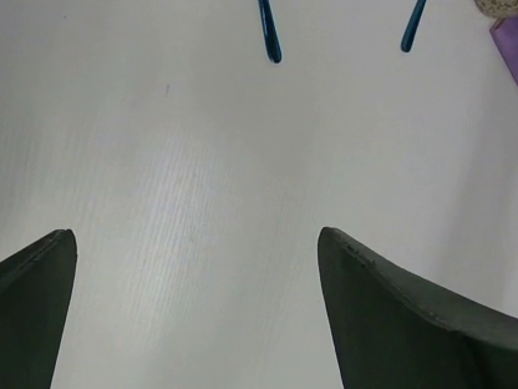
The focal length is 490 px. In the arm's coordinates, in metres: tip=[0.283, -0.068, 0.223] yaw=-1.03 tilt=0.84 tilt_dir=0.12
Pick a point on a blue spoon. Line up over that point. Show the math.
Blue spoon: at (414, 23)
Where the gripper would land: (76, 173)
Gap right in the picture ≈ 0.304 m
Gap up in the picture ≈ 0.121 m
Picture right, in the arm's axes = (cos(yaw), sin(yaw)) = (cos(-1.03), sin(-1.03)) = (0.515, -0.857)
Picture up, in the arm's axes = (-sin(yaw), cos(yaw)) = (0.857, 0.515)
Move = gap right · picture right + gap up · picture up = 0.304 · (0.515, -0.857) + 0.121 · (0.857, 0.515) = (0.260, -0.198) m
Target = tip + move = (0.283, -0.068) + (0.260, -0.198) = (0.543, -0.266) m
Distance to move = √(0.260² + (-0.198)²) = 0.327 m
Already lined up (within 0.02 m)? 0.327 ≥ 0.02, so no
